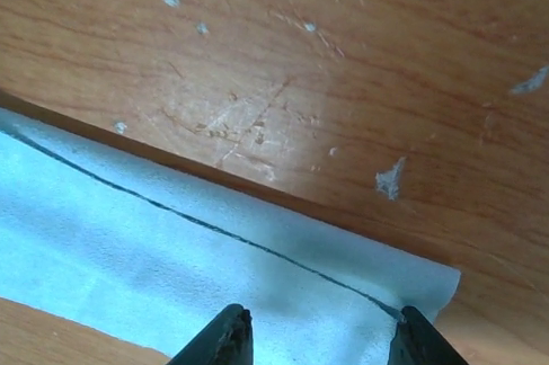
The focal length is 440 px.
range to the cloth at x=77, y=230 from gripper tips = 0.065 m
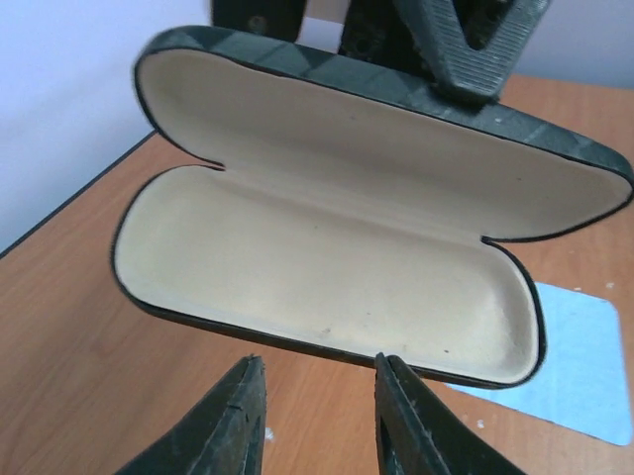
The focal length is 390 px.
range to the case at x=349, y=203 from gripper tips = 0.085 m
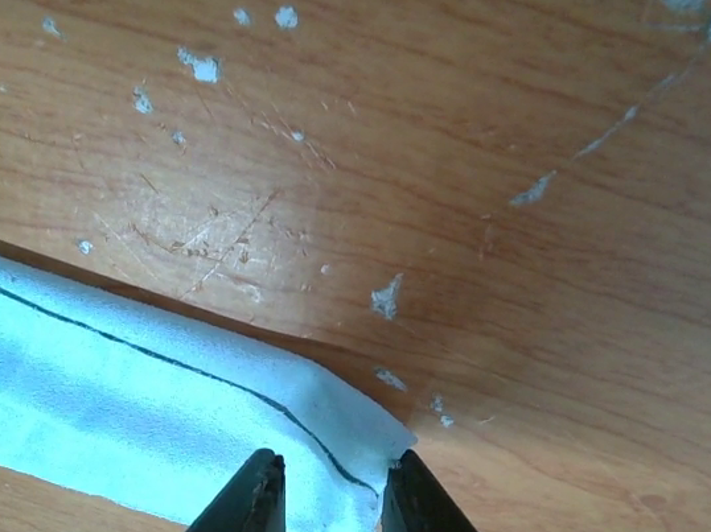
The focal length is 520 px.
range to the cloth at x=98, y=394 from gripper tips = 0.055 m
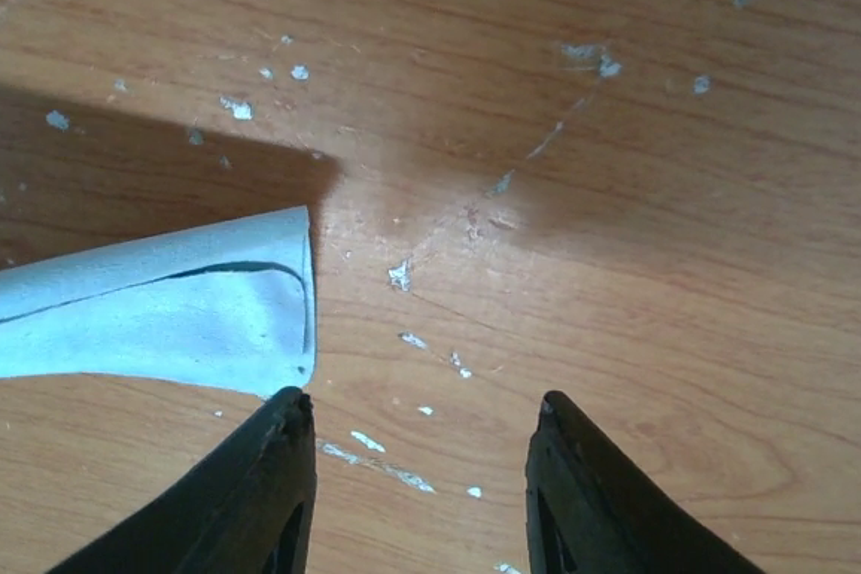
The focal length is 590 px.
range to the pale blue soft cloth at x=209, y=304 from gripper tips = 0.062 m
